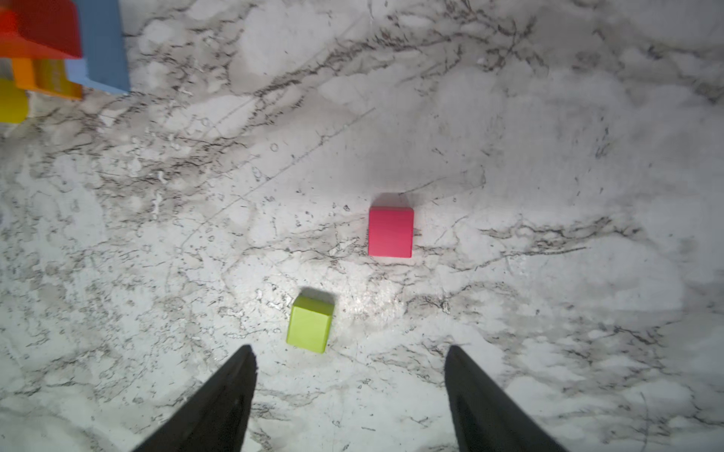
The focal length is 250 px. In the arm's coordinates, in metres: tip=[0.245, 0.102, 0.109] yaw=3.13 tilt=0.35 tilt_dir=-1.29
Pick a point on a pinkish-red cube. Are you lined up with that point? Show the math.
Pinkish-red cube: at (390, 232)
Spot straight below the gripper: (363, 272)
Error right in the picture ≈ 0.020 m
Error up in the picture ≈ 0.032 m
Picture right, in the arm's axes = (cos(yaw), sin(yaw)) = (cos(3.13), sin(3.13)) = (-1.000, 0.012)
Picture up, in the arm's axes = (-sin(yaw), cos(yaw)) = (-0.012, -1.000)
Move = error right × picture right + error up × picture up = 0.020 × (-1.000, 0.012) + 0.032 × (-0.012, -1.000) = (-0.020, -0.032) m
New position = tip + move = (0.245, 0.102) + (-0.020, -0.032) = (0.225, 0.070) m
Distance to move = √((-0.020)² + (-0.032)²) = 0.038 m
Lined up (within 0.02 m)? 0.038 ≥ 0.02, so no
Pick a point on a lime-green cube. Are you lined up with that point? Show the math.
Lime-green cube: at (309, 324)
Spot straight below the gripper: (363, 272)
Error right in the picture ≈ -0.038 m
Error up in the picture ≈ -0.033 m
Picture right, in the arm's axes = (cos(yaw), sin(yaw)) = (cos(3.13), sin(3.13)) = (-1.000, 0.012)
Picture up, in the arm's axes = (-sin(yaw), cos(yaw)) = (-0.012, -1.000)
Move = error right × picture right + error up × picture up = -0.038 × (-1.000, 0.012) + (-0.033) × (-0.012, -1.000) = (0.038, 0.033) m
New position = tip + move = (0.245, 0.102) + (0.038, 0.033) = (0.283, 0.135) m
Distance to move = √(0.038² + 0.033²) = 0.050 m
Lined up (within 0.02 m)? 0.050 ≥ 0.02, so no
